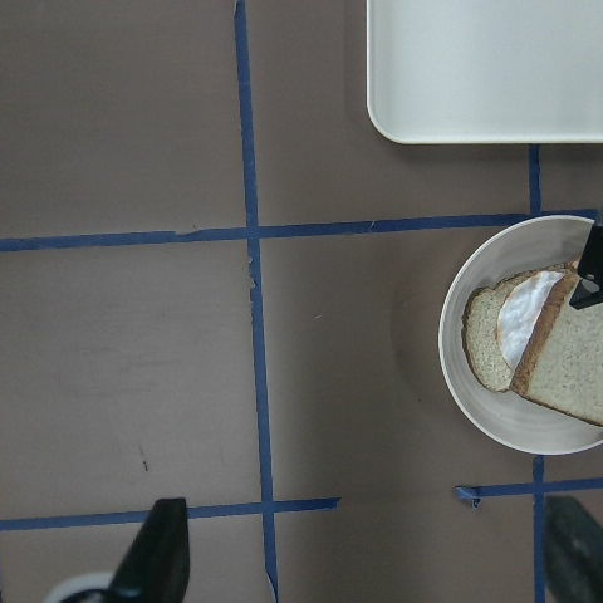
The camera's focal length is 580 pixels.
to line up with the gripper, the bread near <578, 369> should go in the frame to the left.
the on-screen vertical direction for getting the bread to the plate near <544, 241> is up
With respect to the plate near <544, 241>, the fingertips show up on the left side of the frame.
